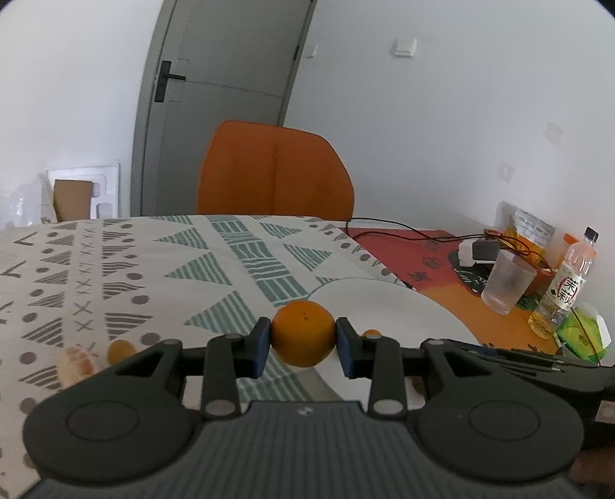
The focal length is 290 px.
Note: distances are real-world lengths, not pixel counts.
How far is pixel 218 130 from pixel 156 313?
557mm

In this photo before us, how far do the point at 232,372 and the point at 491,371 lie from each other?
0.255 ft

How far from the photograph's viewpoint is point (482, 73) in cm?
65.0

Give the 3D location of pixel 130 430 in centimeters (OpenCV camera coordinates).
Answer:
(-3.8, 3.8, 4.5)

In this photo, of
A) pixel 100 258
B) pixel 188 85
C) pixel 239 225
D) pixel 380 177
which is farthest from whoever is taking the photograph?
pixel 188 85

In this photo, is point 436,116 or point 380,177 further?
point 380,177

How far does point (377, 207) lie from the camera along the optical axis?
111.9 centimetres

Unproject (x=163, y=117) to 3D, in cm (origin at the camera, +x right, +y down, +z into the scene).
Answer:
(-76.5, -75.0, 127.5)

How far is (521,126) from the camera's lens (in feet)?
1.945

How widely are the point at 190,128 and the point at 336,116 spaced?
801 millimetres

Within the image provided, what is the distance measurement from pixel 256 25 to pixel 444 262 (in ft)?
5.253

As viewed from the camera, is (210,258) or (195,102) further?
(195,102)

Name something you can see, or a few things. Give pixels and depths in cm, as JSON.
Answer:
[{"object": "patterned tablecloth", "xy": [153, 268], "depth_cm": 30.7}, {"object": "white plate", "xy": [384, 303], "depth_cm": 33.1}]

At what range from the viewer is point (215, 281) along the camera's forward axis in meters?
0.321

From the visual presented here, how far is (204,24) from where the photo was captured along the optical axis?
3.570 feet

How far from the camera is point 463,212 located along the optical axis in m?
0.804

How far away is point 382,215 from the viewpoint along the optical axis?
3.630 feet

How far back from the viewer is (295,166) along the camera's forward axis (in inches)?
32.02
